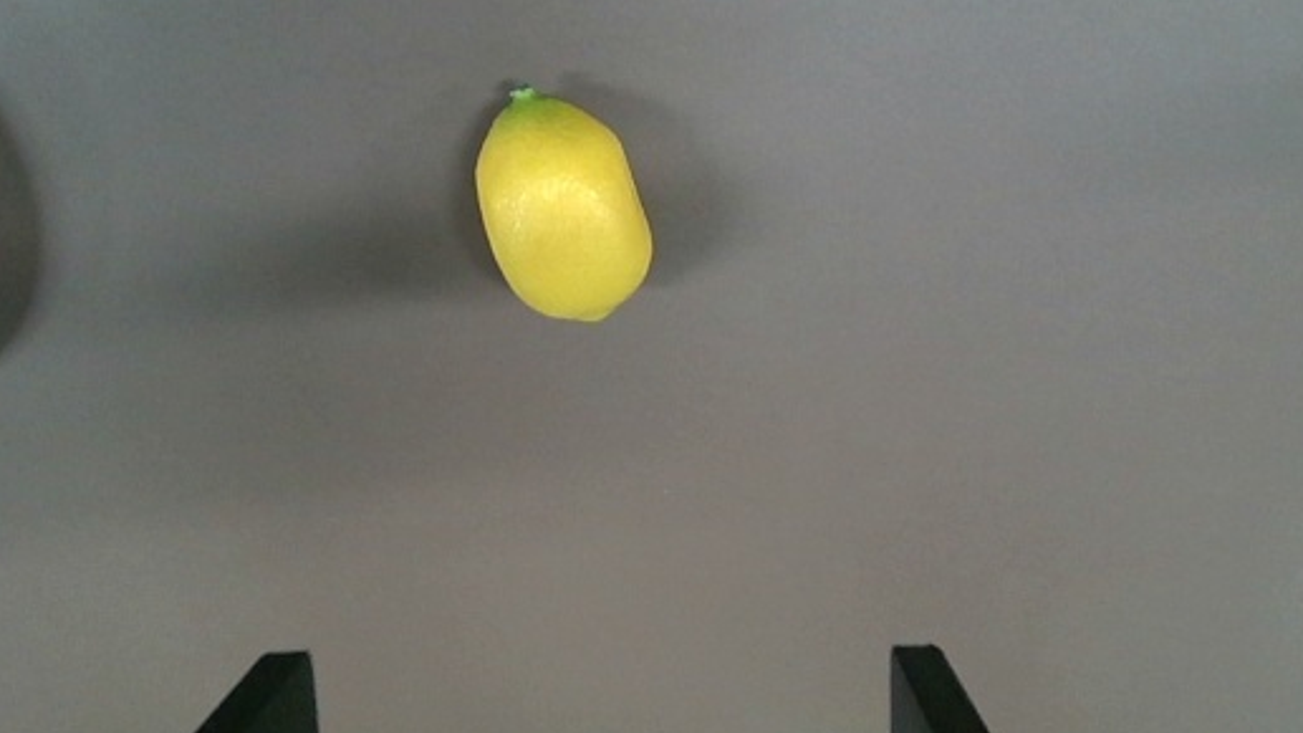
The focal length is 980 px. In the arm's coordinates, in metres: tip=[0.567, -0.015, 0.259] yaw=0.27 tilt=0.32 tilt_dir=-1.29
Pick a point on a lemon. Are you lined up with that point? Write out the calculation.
Lemon: pixel (559, 205)
Going straight down, the gripper lands at: (629, 219)
Gap right in the image ≈ -0.024 m
Gap up in the image ≈ 0.008 m
Image right, in the arm's axes = (cos(yaw), sin(yaw)) = (cos(0.27), sin(0.27)) = (0.964, 0.267)
Image up, in the arm's axes = (-sin(yaw), cos(yaw)) = (-0.267, 0.964)
Move = gap right × image right + gap up × image up = -0.024 × (0.964, 0.267) + 0.008 × (-0.267, 0.964) = (-0.025, 0.001) m
New position = tip + move = (0.567, -0.015) + (-0.025, 0.001) = (0.542, -0.014) m
Length of the move = √((-0.025)² + 0.001²) = 0.025 m
Lined up (within 0.02 m)? 0.025 ≥ 0.02, so no
